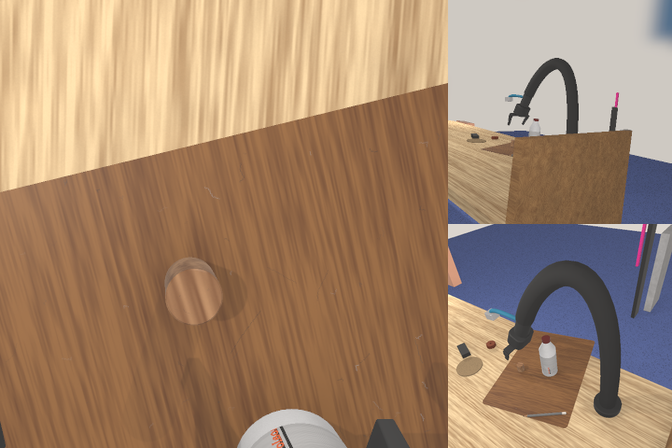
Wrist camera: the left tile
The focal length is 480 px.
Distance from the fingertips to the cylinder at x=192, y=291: 9 centimetres.
